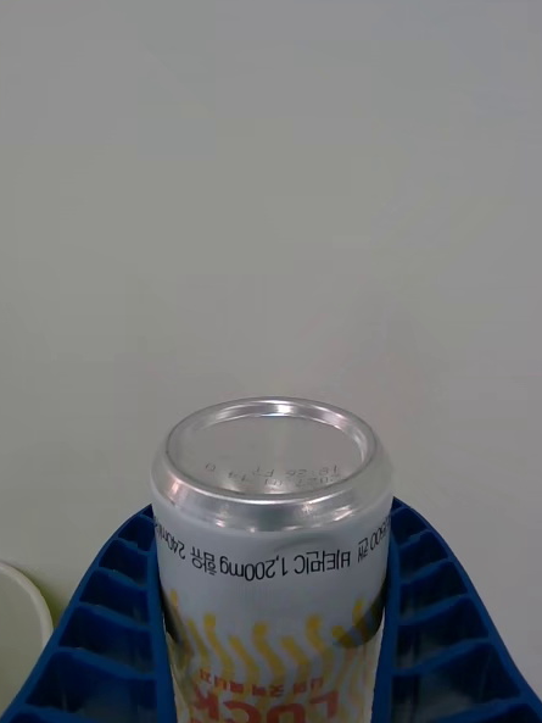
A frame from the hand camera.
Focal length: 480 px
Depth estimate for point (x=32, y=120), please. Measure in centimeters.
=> 23
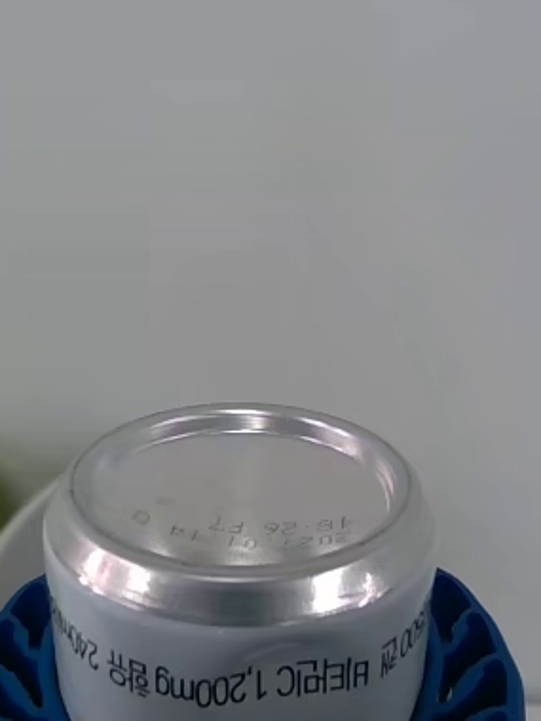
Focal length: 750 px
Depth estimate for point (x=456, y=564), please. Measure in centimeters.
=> 47
